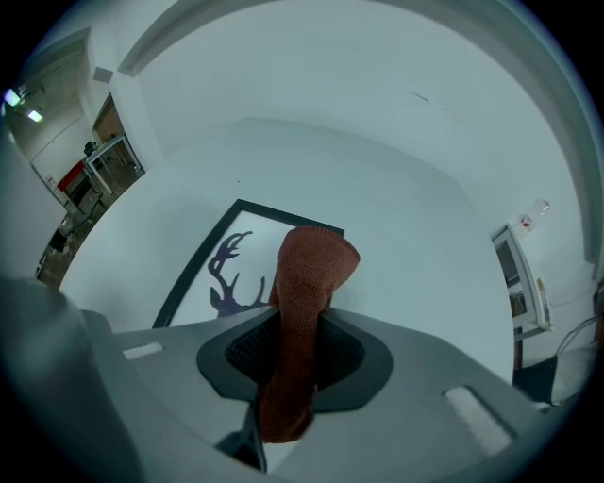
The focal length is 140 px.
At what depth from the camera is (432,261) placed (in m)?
0.17

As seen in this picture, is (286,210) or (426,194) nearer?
(286,210)

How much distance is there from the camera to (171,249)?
0.14 metres

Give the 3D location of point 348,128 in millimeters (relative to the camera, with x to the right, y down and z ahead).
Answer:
(204, -466, 504)

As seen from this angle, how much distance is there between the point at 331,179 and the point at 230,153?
0.25 meters

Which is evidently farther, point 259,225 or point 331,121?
point 331,121

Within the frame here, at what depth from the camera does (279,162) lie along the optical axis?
0.905ft

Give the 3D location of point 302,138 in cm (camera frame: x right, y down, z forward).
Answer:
(0.5, -30.6, 38.5)

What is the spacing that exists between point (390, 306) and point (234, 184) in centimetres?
28.5

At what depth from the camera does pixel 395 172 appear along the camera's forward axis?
0.32m

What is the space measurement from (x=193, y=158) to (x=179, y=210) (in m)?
0.20

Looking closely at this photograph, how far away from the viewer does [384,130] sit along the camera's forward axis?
0.45 meters

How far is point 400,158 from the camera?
15.89 inches

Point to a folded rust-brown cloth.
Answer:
[307,303]

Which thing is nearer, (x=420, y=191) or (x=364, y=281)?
(x=364, y=281)

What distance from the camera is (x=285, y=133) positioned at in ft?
1.33

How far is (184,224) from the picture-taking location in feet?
0.55

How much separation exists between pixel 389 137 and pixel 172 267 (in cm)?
76.3
